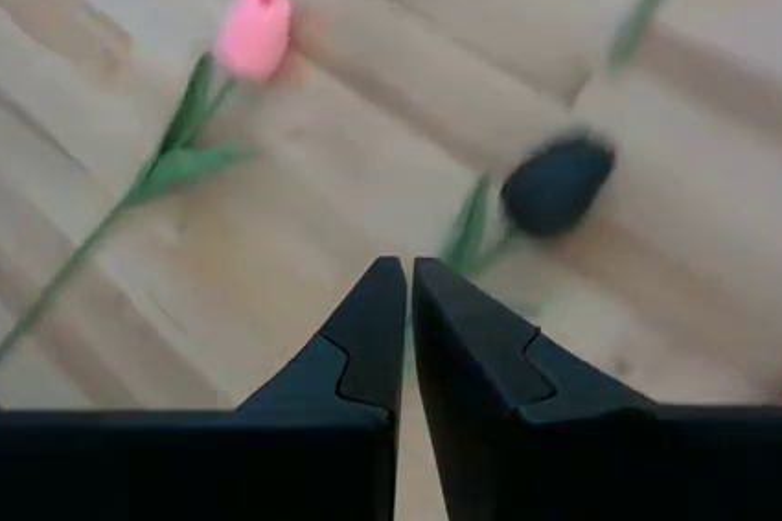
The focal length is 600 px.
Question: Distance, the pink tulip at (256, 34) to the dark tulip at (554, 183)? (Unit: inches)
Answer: 6.0

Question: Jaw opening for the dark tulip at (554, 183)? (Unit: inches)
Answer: 1.1

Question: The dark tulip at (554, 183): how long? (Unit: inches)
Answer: 1.9

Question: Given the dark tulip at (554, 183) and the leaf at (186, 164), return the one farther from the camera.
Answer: leaf

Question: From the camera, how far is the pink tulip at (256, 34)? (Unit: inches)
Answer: 11.2

